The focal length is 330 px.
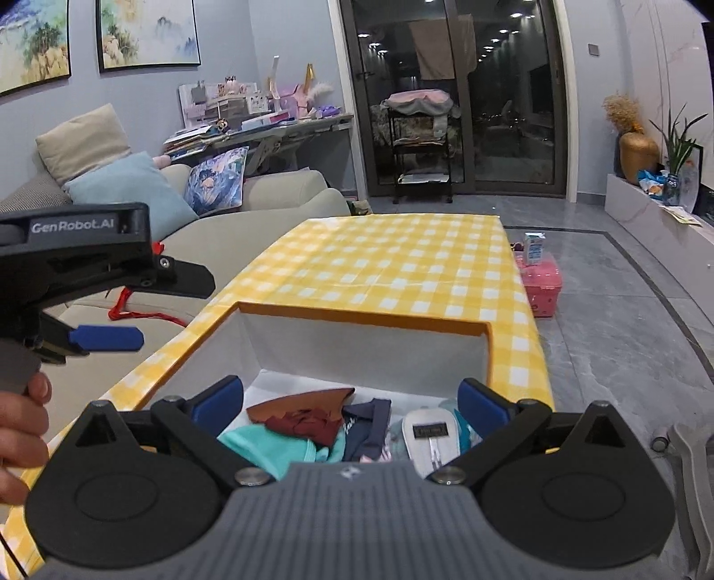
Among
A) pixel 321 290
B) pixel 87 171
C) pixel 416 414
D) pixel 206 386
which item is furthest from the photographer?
pixel 87 171

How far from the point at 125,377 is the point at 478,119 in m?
2.609

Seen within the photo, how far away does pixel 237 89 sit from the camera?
1.665 m

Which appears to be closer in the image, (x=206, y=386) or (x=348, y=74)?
(x=206, y=386)

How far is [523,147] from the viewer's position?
2.155m

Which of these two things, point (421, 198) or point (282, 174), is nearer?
point (282, 174)

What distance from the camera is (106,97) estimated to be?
1.006 m

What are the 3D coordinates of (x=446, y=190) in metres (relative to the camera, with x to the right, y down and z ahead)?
(0.686, -0.803, 2.288)

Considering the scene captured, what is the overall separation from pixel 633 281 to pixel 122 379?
5.943ft

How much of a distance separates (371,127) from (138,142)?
1709mm

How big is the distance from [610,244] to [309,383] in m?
1.852

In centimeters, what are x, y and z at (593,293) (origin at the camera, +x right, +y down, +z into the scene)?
(99.0, -2.9, 110.9)

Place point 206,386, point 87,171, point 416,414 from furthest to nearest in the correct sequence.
point 87,171
point 206,386
point 416,414

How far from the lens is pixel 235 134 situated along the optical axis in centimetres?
140.2

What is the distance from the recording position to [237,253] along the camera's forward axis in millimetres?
856

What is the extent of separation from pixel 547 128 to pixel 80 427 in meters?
2.842

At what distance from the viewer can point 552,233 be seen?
1.624 metres

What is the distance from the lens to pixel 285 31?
190.7 centimetres

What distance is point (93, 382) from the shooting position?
456 millimetres

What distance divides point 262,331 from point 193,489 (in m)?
0.355

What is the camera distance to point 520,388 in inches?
13.73

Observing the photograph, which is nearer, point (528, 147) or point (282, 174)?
point (282, 174)

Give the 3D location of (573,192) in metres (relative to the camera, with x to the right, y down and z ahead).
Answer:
(1.691, -0.830, 2.050)
